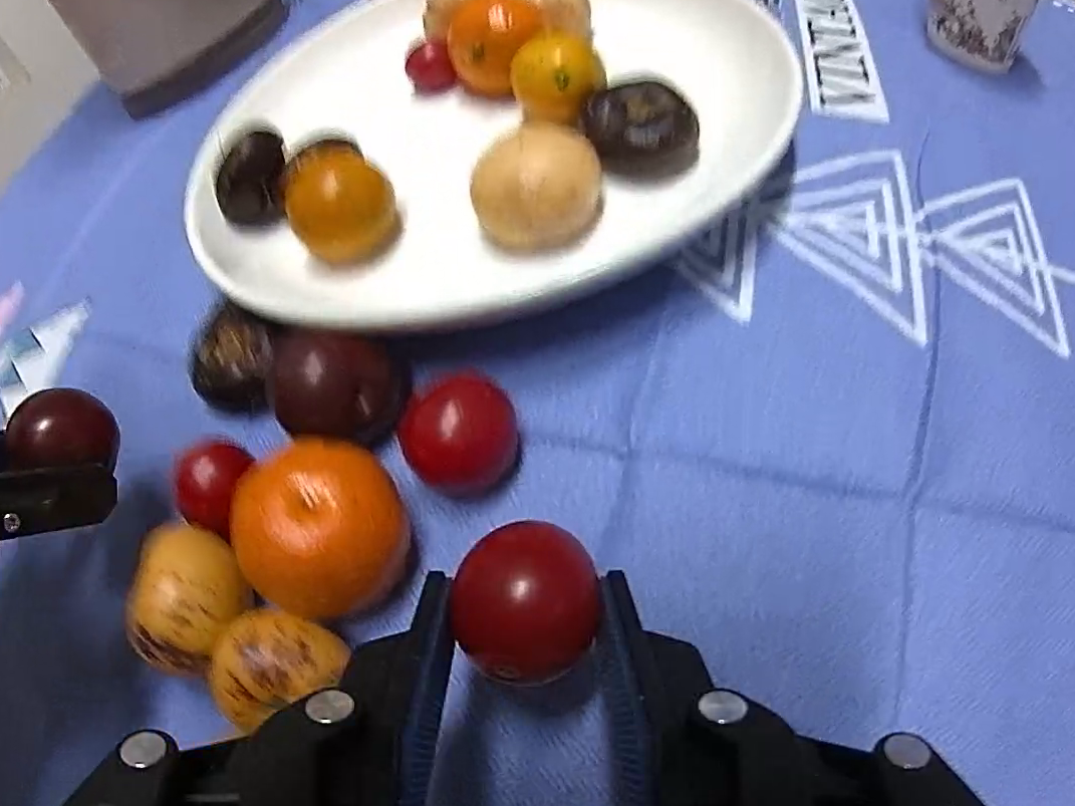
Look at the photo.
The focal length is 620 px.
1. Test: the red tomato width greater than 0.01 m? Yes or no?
Yes.
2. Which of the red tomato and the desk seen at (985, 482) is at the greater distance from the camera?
The desk.
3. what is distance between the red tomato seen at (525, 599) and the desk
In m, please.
0.140 m.
